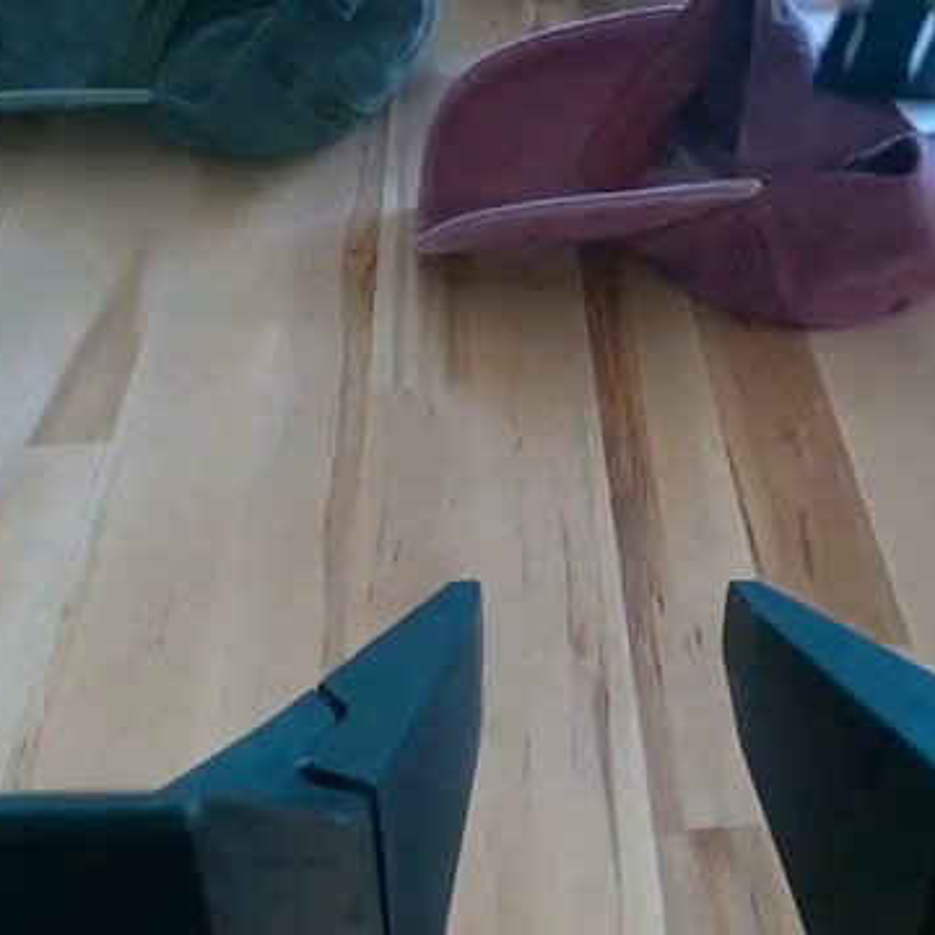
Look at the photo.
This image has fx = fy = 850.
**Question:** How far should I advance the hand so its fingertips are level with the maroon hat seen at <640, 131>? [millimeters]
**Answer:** Close to 344 millimeters.

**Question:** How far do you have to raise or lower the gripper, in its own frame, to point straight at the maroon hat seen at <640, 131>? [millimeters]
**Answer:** Shift 68 millimeters up.

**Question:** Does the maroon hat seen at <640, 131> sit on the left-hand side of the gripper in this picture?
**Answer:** No

